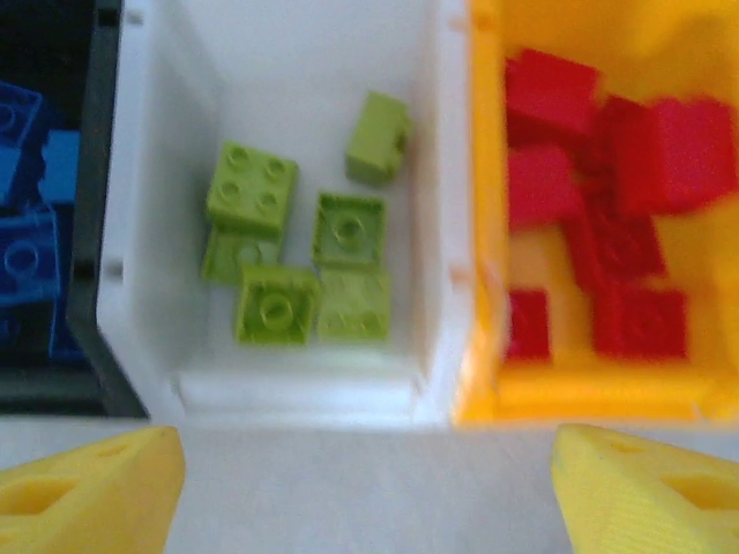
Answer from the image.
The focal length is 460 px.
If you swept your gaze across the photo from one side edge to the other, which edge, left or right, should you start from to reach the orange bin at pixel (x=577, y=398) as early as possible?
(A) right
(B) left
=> (A)
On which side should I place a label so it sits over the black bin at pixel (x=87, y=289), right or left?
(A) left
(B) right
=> (A)
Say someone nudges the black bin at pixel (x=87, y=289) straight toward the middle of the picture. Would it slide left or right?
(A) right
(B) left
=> (A)
